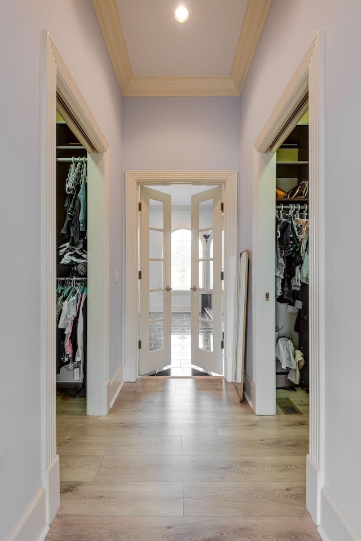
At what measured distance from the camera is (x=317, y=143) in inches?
54.0

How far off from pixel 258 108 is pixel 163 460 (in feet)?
8.58

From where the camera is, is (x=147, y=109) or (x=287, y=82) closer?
(x=287, y=82)

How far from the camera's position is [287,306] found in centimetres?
297

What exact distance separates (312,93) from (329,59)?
154 mm

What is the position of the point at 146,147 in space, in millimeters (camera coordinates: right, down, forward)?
(-355, -1280, 3168)

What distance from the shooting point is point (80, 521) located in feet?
4.53

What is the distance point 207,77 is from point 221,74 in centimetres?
14

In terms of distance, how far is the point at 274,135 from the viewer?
7.07ft

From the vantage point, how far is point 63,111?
5.91 ft

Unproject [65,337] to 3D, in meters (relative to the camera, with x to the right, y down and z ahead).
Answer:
(-0.97, 0.56, 2.57)

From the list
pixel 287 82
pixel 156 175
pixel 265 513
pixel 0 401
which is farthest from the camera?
pixel 156 175

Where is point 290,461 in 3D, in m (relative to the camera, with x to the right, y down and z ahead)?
(0.66, 1.14, 1.81)

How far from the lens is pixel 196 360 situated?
3.56m

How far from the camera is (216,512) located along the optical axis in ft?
4.68

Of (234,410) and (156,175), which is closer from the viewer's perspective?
(234,410)

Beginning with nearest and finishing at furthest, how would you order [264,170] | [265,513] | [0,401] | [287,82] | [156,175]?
[0,401] → [265,513] → [287,82] → [264,170] → [156,175]

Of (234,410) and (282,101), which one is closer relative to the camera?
(282,101)

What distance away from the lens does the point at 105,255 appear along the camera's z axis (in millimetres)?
2471

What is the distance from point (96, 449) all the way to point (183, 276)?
6.78m

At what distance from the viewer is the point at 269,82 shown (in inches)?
84.2

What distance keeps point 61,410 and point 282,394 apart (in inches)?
77.0

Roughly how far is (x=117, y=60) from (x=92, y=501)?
3.21 metres
